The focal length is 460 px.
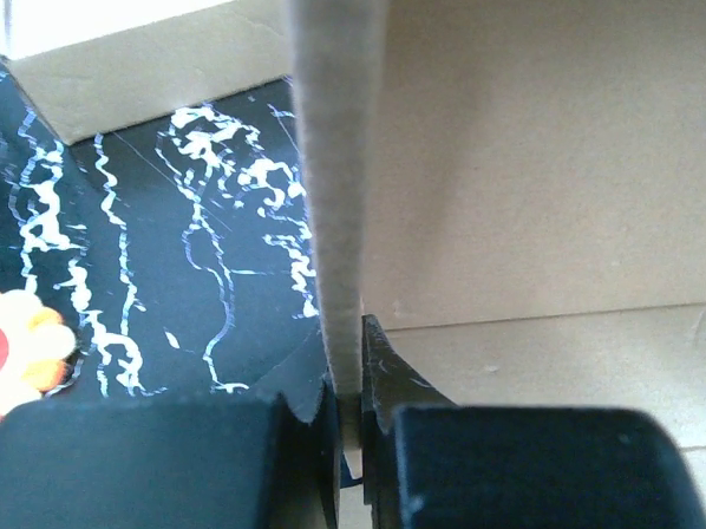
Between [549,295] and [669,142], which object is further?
[549,295]

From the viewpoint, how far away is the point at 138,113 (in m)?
0.313

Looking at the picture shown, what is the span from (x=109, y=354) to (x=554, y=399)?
7.96 inches

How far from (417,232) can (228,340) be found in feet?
0.365

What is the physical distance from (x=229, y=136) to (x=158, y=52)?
0.215 ft

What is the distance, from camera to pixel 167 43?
28.8cm

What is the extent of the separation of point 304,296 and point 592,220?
13.3 centimetres

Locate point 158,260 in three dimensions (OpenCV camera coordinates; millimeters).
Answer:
(-105, -2, 249)

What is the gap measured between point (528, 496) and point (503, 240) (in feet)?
0.448

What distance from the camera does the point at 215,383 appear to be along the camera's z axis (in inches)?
8.14

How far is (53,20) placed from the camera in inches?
11.24

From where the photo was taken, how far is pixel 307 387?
0.086 meters

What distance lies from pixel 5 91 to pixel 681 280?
45.7 cm

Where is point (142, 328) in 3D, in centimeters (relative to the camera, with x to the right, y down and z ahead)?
(-10.3, 3.2, 22.6)

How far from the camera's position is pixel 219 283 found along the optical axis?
0.238 m

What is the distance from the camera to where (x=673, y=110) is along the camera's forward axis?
12.3 centimetres

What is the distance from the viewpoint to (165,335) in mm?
223

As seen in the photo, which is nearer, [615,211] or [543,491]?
[543,491]

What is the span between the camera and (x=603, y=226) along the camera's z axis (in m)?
0.152

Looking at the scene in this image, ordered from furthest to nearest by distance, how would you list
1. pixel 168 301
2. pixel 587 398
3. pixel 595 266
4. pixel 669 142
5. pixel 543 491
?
1. pixel 168 301
2. pixel 587 398
3. pixel 595 266
4. pixel 669 142
5. pixel 543 491

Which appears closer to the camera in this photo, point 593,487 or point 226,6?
point 593,487

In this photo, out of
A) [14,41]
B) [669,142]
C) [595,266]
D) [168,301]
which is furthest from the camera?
[14,41]

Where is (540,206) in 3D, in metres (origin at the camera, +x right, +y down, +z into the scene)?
(0.060, -0.019, 0.147)
